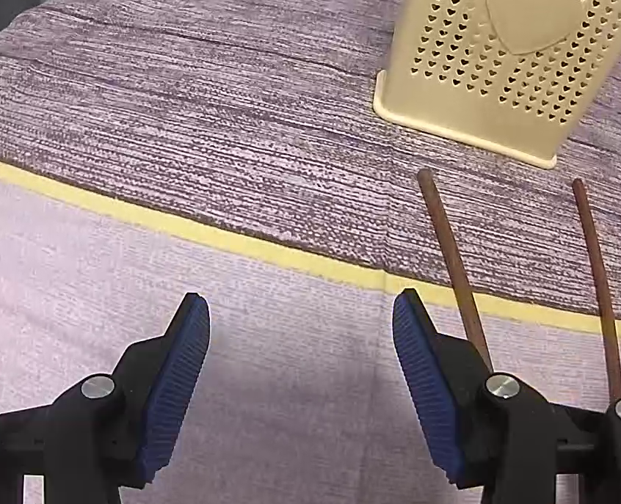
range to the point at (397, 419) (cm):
16
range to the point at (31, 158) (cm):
20
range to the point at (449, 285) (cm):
20
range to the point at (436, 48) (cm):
23
